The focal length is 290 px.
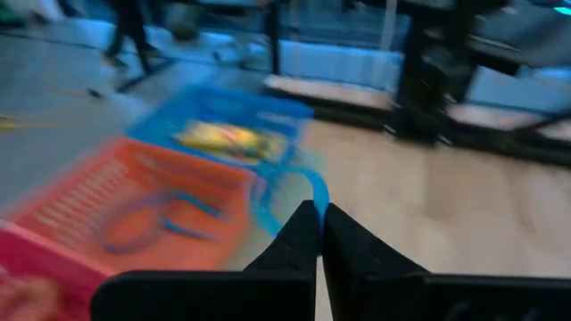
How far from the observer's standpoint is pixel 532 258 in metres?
0.391

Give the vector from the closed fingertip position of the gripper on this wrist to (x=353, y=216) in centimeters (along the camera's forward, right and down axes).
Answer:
(34.1, 9.2, 6.3)

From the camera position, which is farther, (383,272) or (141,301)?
(383,272)

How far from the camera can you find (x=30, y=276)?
205 mm

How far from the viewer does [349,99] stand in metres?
0.685

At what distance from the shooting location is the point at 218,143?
284 mm

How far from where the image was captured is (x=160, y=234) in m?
0.248

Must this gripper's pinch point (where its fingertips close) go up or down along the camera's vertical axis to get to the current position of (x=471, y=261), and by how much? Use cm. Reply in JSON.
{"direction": "down", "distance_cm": 11.5}

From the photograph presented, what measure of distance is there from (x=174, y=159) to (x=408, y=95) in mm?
466

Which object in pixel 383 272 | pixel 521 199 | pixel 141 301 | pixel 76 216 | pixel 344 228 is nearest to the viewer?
pixel 141 301

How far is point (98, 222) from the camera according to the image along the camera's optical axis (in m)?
0.253

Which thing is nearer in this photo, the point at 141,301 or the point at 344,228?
the point at 141,301

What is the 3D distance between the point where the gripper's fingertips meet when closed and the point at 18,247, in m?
0.219

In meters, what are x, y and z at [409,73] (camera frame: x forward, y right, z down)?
(0.529, 0.224, -0.165)

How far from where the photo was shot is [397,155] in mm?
555

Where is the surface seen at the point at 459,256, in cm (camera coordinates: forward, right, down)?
(39.5, 23.5, 12.8)

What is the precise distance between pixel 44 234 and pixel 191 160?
0.126 metres

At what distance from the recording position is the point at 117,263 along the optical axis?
224 mm

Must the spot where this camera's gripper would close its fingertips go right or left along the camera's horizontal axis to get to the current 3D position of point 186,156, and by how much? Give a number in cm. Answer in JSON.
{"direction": "left", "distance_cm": 9.5}

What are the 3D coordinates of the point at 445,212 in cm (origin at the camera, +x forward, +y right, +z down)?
(45.2, 24.8, 7.8)

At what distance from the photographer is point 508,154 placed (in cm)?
54.1

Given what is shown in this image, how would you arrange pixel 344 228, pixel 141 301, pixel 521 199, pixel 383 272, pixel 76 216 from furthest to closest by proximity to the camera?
pixel 521 199, pixel 76 216, pixel 344 228, pixel 383 272, pixel 141 301

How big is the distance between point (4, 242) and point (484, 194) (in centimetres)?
59.5

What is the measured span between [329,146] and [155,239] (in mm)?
402

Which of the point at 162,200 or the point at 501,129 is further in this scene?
the point at 501,129

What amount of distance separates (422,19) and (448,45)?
67 millimetres

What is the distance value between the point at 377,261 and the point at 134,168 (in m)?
0.275
